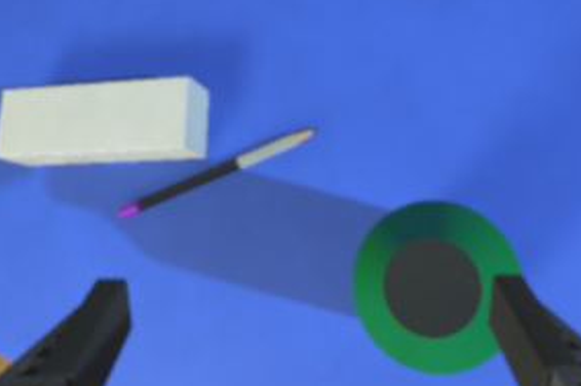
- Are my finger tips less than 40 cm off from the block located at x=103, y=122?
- Yep
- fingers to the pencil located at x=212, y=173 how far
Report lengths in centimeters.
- 25.3 cm
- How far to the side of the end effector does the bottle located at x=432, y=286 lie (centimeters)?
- 3.7 cm right
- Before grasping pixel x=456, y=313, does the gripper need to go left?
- Nope
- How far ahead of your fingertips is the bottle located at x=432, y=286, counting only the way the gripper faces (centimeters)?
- 3.1 cm
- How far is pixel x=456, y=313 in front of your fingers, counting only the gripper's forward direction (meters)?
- 0.026 m
